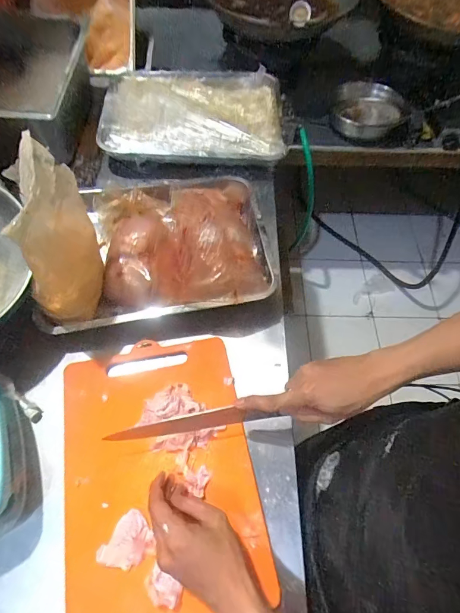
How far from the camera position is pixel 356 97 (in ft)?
4.14

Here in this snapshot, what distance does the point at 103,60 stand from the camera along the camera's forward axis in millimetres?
1195

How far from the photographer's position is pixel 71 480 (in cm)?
46.9

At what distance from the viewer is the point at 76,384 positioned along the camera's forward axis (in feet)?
1.72

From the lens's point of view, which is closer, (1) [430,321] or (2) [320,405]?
(2) [320,405]

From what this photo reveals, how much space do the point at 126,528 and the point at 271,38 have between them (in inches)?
50.14

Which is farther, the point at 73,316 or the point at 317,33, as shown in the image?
the point at 317,33

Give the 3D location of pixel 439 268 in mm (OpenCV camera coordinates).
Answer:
(989, -178, 1676)

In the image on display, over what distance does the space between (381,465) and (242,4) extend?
1.32 m

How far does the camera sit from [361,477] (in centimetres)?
40.4

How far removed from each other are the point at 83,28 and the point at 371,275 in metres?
1.42

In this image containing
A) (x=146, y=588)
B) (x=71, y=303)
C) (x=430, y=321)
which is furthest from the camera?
(x=430, y=321)

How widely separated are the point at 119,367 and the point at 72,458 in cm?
13.7

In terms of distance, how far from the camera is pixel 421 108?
41.99 inches

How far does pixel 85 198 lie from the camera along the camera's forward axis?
67.3 cm

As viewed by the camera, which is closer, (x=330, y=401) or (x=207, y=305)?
(x=330, y=401)

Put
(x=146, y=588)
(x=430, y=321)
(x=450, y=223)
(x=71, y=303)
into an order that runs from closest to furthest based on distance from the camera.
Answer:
(x=146, y=588)
(x=71, y=303)
(x=430, y=321)
(x=450, y=223)

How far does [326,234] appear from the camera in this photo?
5.619ft

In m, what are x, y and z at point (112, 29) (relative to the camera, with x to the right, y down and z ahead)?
(-0.358, -0.845, 1.081)

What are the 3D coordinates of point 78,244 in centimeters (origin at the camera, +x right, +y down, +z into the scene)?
(-21.8, -8.9, 51.0)

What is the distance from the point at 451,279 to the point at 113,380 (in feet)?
5.46

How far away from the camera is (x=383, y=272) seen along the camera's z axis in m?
1.69

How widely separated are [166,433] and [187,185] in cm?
45.6
